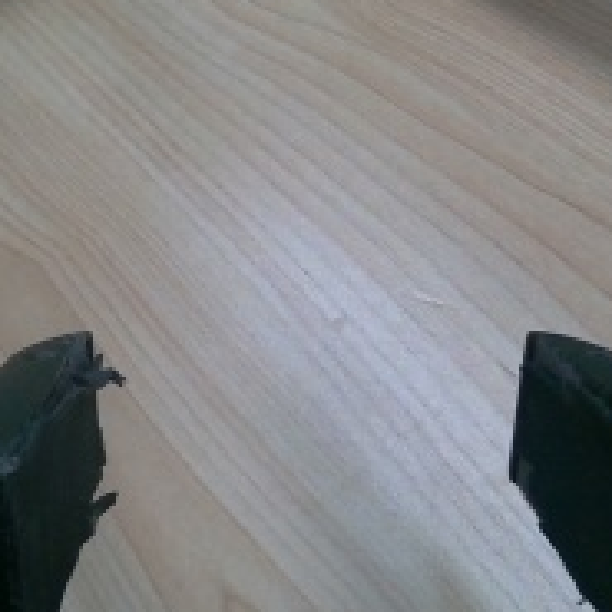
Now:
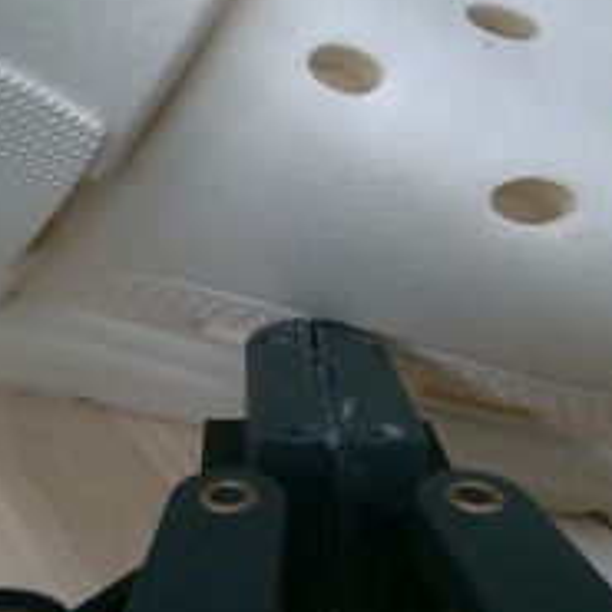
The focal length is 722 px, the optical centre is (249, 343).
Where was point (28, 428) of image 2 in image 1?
out of view
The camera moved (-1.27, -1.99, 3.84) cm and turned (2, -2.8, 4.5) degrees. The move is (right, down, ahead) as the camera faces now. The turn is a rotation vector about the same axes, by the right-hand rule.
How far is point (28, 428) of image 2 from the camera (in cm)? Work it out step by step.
Match in image 1: out of view, so can't triangulate
Estimated depth ≈ 16.6 cm
